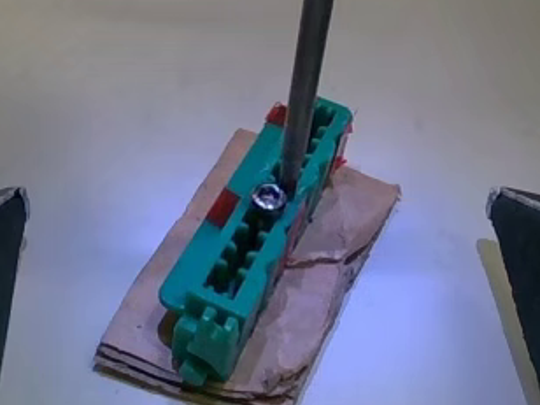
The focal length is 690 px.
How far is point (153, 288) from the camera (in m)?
0.097
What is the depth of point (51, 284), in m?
0.100
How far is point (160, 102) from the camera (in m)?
0.127
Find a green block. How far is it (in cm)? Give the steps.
Pixel: (220, 283)
Edge pixels: (208, 216), (286, 256)
Size in the image = sqrt((286 - 208)^2 + (256 - 216)^2) = 88 px
Physical size: about 1.2 cm
Distance = focal length * physical size / size in the image = 690 * 1.2 / 88 = 9.4 cm
